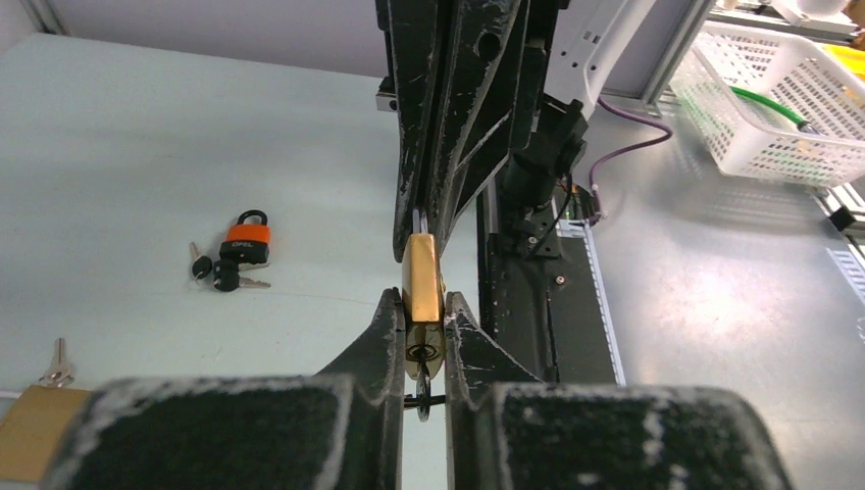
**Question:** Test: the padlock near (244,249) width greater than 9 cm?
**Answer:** no

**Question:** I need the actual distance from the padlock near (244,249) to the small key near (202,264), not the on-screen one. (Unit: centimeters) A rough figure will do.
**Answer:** 5

